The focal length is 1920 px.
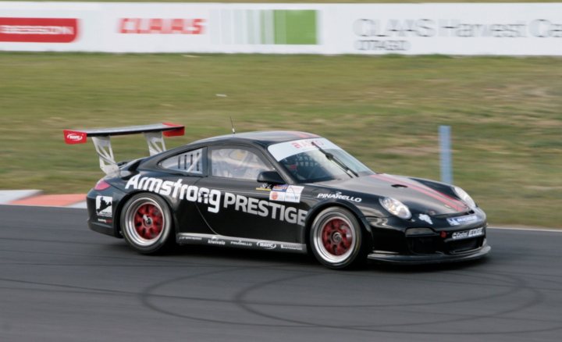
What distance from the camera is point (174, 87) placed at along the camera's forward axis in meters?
46.7

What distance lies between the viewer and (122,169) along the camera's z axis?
19.3 meters

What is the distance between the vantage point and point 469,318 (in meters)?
13.6

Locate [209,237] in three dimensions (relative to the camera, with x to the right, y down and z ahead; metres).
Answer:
(-0.67, 0.63, 18.03)

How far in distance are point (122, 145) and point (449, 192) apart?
685 inches

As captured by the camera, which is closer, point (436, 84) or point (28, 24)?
point (436, 84)

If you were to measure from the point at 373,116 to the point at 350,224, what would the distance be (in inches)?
874

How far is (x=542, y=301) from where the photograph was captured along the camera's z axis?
14.6 metres

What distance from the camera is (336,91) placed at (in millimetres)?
44625

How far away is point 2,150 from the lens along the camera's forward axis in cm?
3431

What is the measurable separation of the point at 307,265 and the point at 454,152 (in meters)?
15.9

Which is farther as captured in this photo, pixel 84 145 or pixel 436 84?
pixel 436 84

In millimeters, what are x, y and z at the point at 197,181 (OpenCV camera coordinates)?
(-800, 100, 18266)

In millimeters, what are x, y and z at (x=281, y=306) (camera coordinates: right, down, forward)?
(3, 1024, 14492)

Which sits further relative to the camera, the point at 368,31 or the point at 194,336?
the point at 368,31

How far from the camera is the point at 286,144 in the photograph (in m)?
18.2

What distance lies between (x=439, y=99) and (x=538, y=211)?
18.4m

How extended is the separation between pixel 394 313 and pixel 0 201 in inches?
503

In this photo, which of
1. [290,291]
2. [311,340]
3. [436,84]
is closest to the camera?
[311,340]

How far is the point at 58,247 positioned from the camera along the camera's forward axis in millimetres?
19594

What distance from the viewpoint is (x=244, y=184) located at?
58.4ft

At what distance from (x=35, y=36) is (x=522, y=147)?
2416cm

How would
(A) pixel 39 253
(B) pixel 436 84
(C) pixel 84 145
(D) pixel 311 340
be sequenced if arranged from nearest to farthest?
1. (D) pixel 311 340
2. (A) pixel 39 253
3. (C) pixel 84 145
4. (B) pixel 436 84
